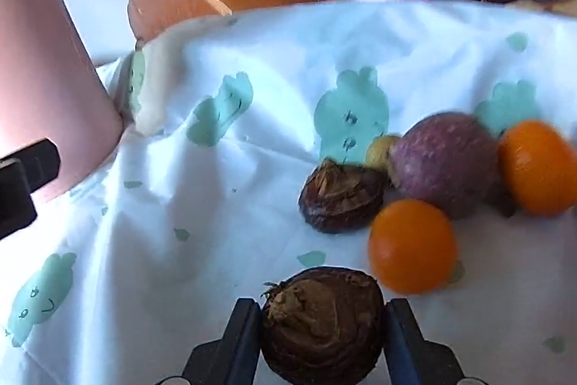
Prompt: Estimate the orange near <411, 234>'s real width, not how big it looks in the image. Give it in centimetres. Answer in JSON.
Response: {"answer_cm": 3.5}

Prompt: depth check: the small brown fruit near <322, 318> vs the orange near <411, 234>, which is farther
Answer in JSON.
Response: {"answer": "orange"}

